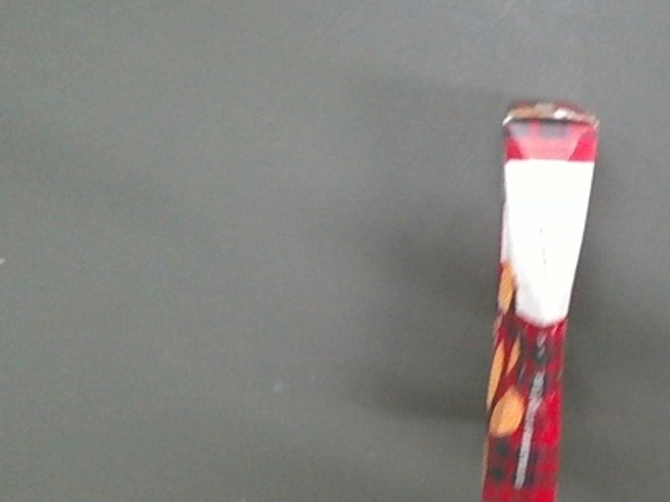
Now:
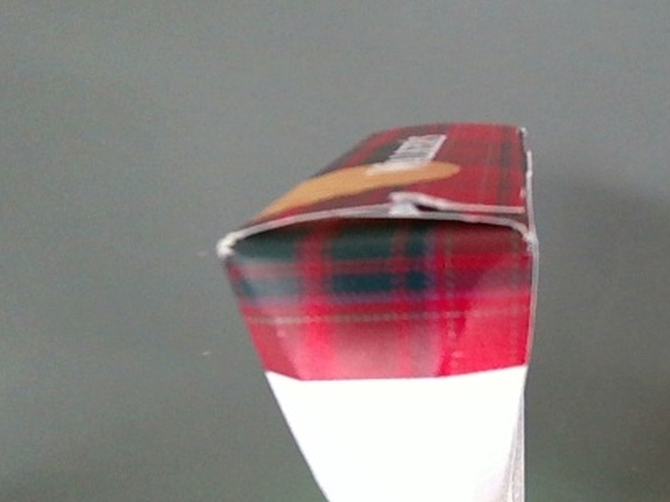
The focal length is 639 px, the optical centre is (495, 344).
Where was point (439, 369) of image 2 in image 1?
moved
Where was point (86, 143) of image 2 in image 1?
[166, 226]
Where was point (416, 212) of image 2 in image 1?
moved
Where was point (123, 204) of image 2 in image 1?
[191, 308]
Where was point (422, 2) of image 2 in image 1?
out of view
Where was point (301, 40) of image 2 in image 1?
[501, 168]
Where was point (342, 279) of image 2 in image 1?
moved
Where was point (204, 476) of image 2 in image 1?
out of view
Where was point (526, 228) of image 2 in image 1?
moved
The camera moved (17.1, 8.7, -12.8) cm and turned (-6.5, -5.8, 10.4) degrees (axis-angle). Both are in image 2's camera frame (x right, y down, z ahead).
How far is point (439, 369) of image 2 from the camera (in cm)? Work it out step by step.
In image 1: it moved, so can't triangulate
Depth by eye ~ 8.1 cm
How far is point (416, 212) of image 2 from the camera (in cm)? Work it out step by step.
In image 1: it moved, so can't triangulate
Depth by eye ~ 7.6 cm
